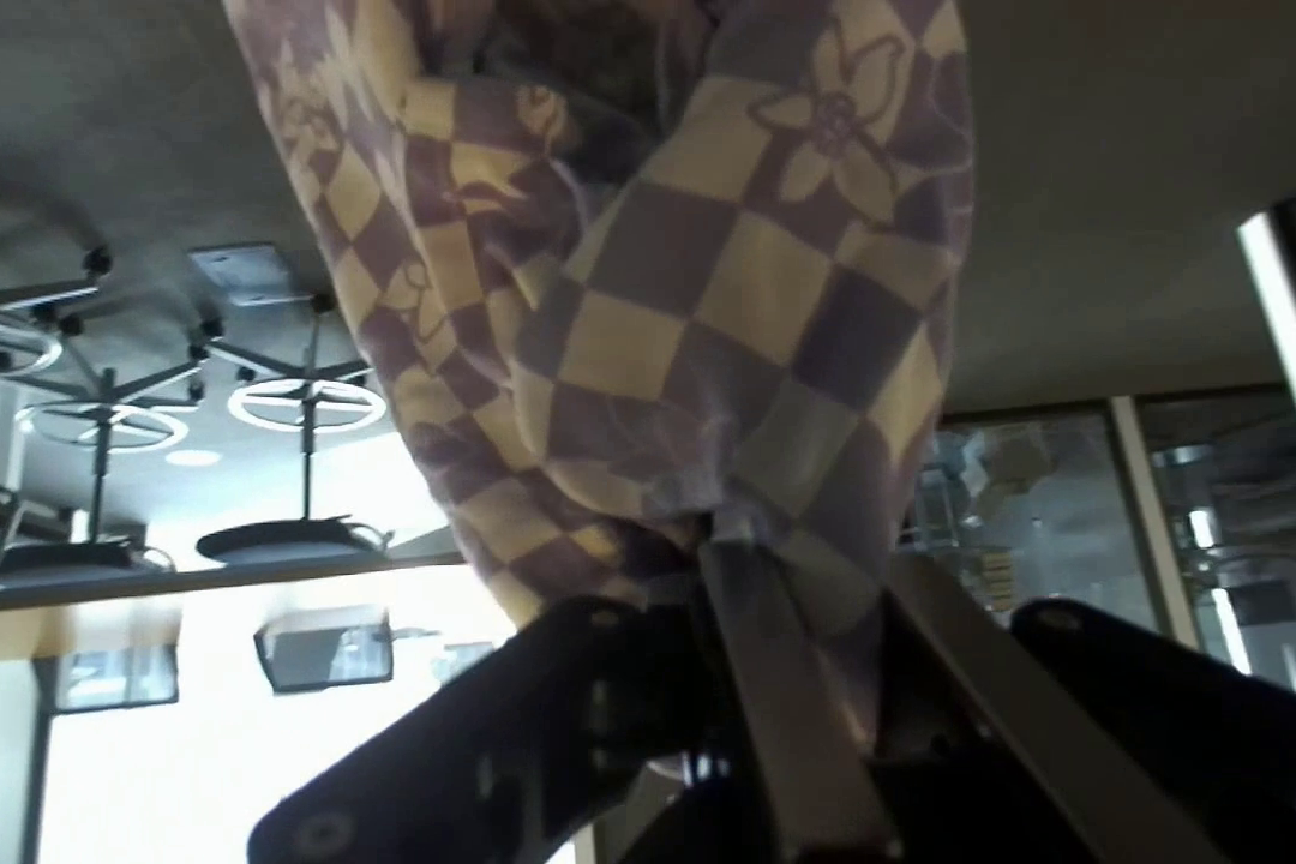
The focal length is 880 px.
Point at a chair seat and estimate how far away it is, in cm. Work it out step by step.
Pixel: (295, 538)
Endpoints: (196, 546), (362, 536)
Size in pixels = sqrt((362 - 196)^2 + (546 - 536)^2) = 166 px
Real size: about 50.5 cm
Depth = focal length * real size / size in pixels = 880 * 50.5 / 166 = 267.7 cm
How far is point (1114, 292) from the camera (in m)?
3.498
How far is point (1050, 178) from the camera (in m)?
2.624
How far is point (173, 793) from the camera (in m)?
4.385
